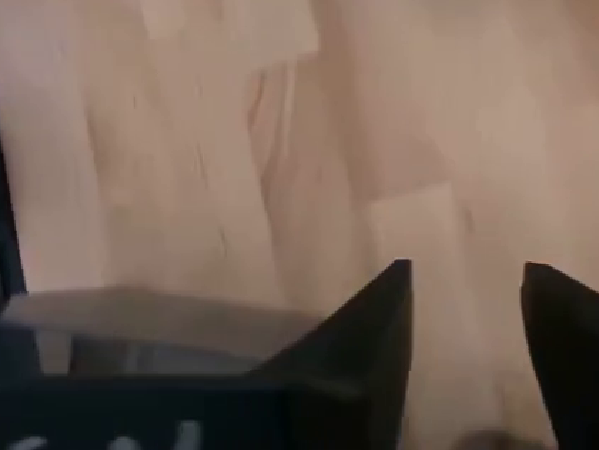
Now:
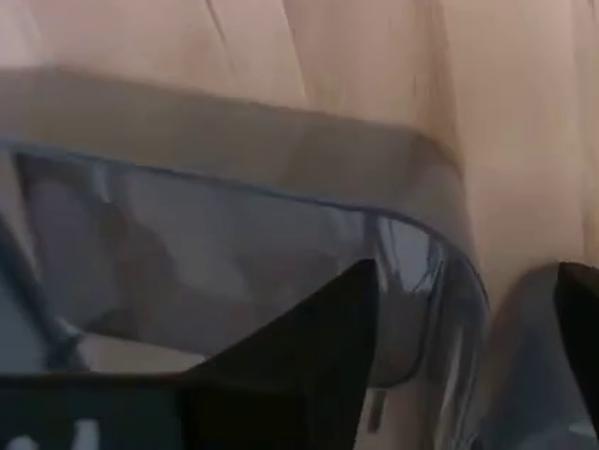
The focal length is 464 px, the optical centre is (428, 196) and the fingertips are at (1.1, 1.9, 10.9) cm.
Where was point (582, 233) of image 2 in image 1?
[497, 397]
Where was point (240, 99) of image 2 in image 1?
[241, 303]
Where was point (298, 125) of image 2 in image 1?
[280, 319]
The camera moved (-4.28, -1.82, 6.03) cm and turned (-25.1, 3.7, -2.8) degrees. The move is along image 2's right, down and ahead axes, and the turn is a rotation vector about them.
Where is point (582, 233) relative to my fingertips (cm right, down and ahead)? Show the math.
In image 1: (497, 397)
Lens distortion: small
Corrected for the turn = (497, 397) rotated by (25.1, -3.7, 2.8) degrees = (458, 184)
Parallax in x = 458 - 582 = -124 px
Pixels from centre = 458 - 428 = 30 px
Depth = (focal length * move right - pixels from centre * move ahead) / parallax = (464 * (-4.28) - 30 * 6.03) / (-124) = (-1985.92 - 180.9) / (-124) = -2166.82 / (-124) = 17.5 cm
Right of the camera = (x - centre x) * depth / focal length = (582 - 428) * 17.5 / 464 = 5.8 cm
Down from the camera = (y - centre y) * depth / focal length = (233 - 196) * 17.5 / 464 = 1.4 cm
From the fingertips = (right, down, depth) - fingertips = (5.8, 1.4, 17.5) - (1.1, 1.9, 10.9) = (4.7, -0.5, 6.6) cm
Between the fingers? no
